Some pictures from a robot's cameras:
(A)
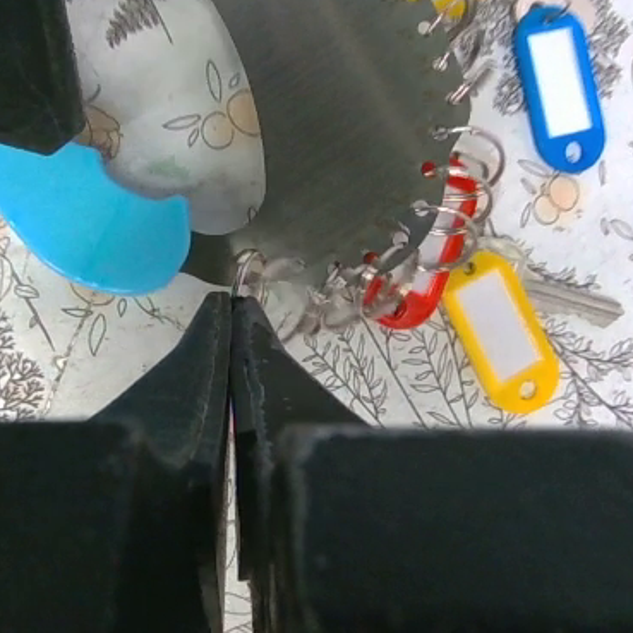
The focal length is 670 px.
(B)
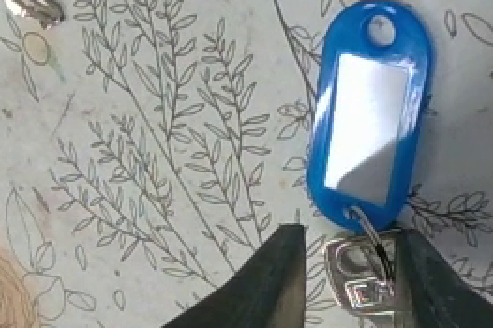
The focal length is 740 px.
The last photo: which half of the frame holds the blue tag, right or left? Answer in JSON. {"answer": "right"}
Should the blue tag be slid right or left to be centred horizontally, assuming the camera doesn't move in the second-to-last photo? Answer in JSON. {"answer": "left"}
